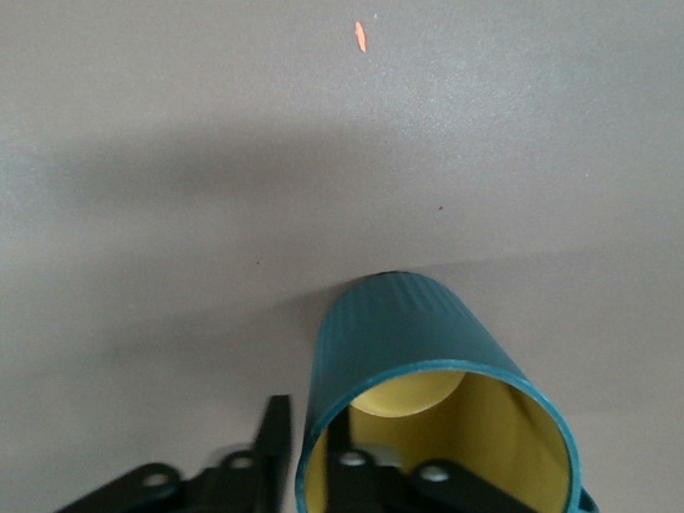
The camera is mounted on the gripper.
Question: For this image, determine the depth of the point at (256, 18).
Answer: approximately 19.6 cm

Question: How far is the cup at pixel (412, 334) to the point at (520, 261)?
Answer: approximately 9.7 cm

Question: Ranking the point at (265, 430) and the point at (455, 506) by distance from the camera, which comes out farther?
Answer: the point at (265, 430)

Question: Can you tell if the point at (6, 449) is closer to the camera than the cup at pixel (412, 334)? Write 1 for yes and 0 for no.
Answer: 0

